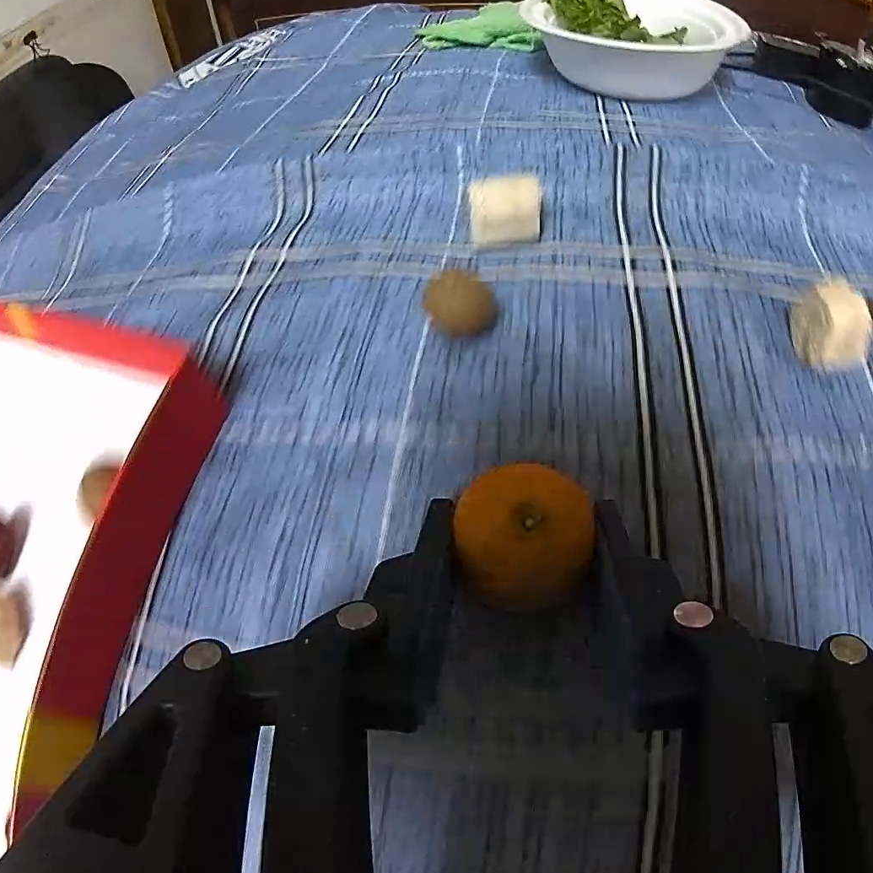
Q1. How much distance separates the camera from the orange at x=525, y=518?
A1. 9.8 cm

Q2. Before the grasp: does the orange at x=525, y=518 fit within a 1 cm grip aperture?
A2. no

Q3. Estimate how far the orange at x=525, y=518 lies from the white bowl at x=618, y=69 in the physical scene.
A3. 27.0 cm

Q4. What's the camera depth reading for the white bowl?
A4. 25.8 cm

